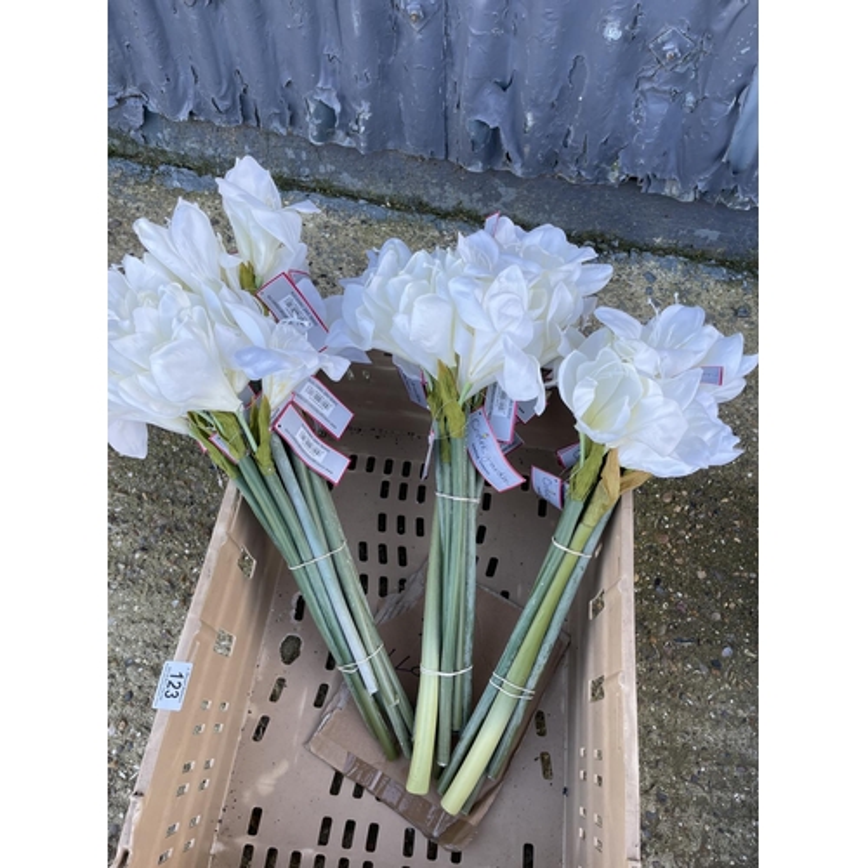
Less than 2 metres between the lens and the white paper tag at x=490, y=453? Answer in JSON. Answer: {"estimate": true}
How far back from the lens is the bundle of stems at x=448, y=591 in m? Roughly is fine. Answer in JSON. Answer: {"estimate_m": 1.3}
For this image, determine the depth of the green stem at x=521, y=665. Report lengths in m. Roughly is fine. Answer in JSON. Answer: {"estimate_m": 1.2}
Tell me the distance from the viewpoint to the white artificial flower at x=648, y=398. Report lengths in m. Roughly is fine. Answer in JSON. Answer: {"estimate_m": 1.1}
